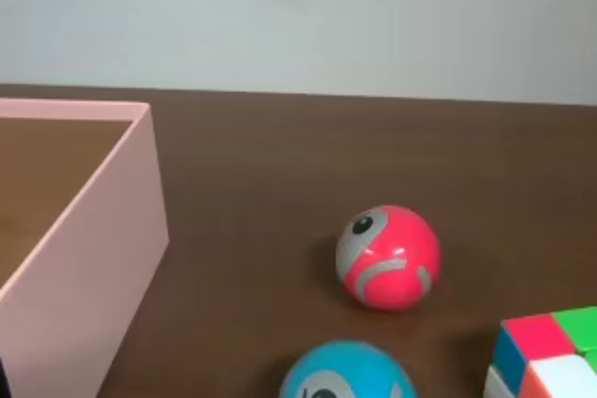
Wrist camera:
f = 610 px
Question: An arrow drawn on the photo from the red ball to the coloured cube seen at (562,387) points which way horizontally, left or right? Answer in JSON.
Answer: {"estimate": "right"}

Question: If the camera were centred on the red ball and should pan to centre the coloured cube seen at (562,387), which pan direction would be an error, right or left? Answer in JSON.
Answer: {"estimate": "left"}

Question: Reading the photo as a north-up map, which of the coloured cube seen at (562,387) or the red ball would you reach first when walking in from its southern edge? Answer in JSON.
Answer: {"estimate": "the coloured cube"}

